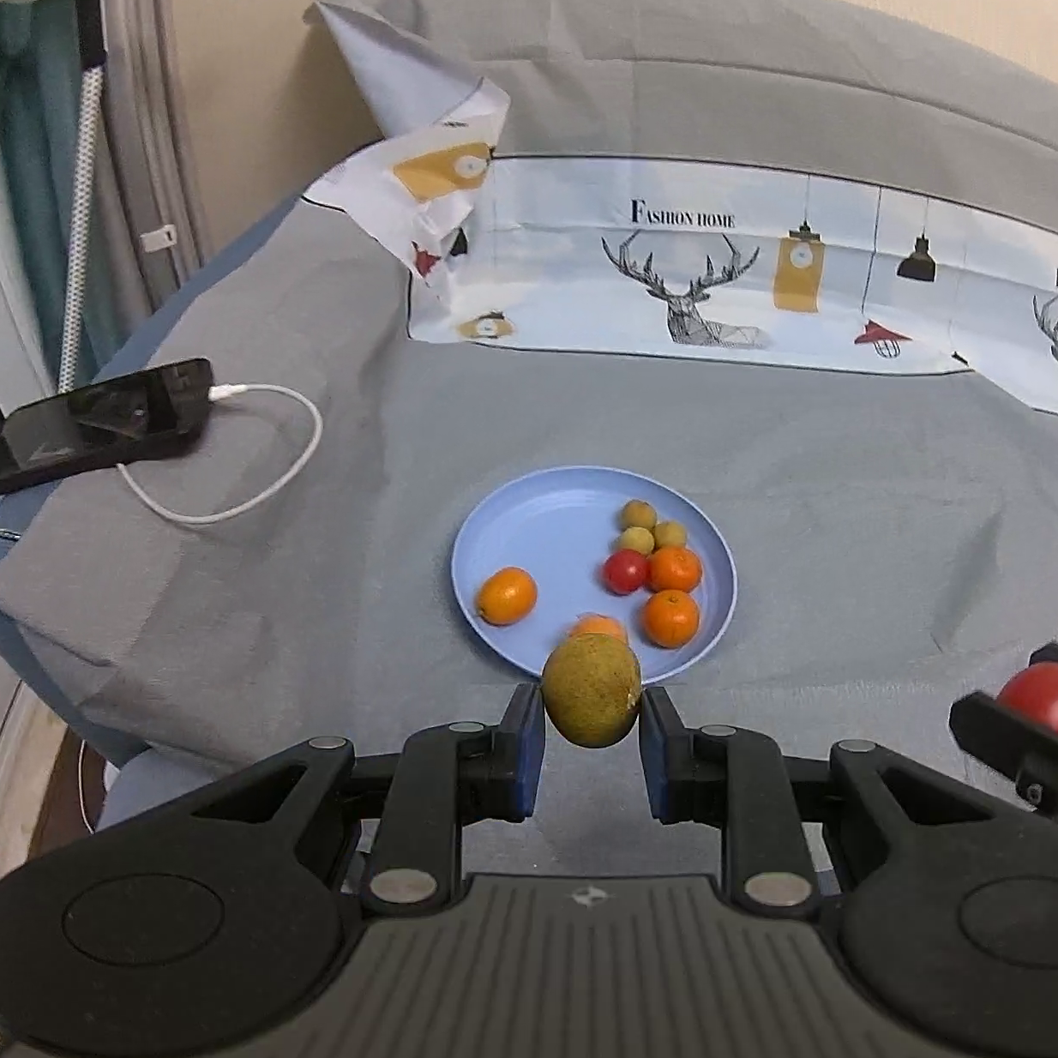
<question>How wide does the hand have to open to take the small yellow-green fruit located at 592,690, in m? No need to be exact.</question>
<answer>Something like 0.02 m.</answer>
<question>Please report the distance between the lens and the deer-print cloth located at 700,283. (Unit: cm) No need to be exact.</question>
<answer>Depth: 73 cm.</answer>
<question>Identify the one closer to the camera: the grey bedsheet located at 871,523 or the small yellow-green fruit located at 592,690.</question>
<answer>The small yellow-green fruit, by the look of it.</answer>
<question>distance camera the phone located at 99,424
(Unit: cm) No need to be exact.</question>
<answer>27 cm.</answer>
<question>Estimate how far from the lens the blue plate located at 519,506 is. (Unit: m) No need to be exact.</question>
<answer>It's 0.48 m away.</answer>
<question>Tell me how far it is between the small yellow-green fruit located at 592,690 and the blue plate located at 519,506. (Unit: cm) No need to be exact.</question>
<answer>Around 35 cm.</answer>
